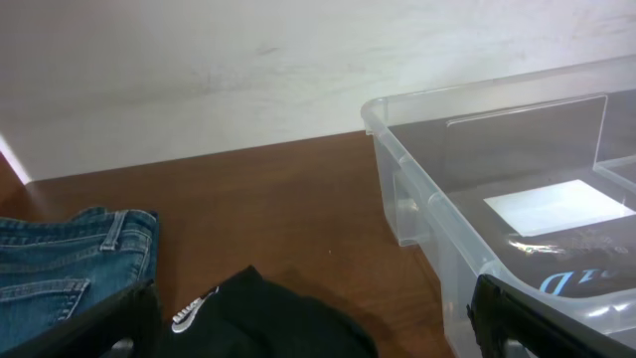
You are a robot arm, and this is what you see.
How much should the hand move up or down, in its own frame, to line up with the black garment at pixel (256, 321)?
12.7 cm down
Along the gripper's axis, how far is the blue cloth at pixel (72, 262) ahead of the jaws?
18.8 cm
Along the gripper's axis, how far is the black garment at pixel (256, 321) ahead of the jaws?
9.7 cm
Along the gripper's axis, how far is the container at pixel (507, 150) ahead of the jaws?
28.8 cm
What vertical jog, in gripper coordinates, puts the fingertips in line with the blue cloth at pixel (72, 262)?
14.9 cm down
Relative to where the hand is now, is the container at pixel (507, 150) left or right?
Right
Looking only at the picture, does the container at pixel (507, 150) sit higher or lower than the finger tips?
Higher
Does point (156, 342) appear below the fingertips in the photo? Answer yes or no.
Yes
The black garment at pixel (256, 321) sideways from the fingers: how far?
4.6 cm left
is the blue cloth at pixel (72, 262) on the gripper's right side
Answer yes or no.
No
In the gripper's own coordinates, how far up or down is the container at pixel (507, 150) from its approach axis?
6.4 cm down
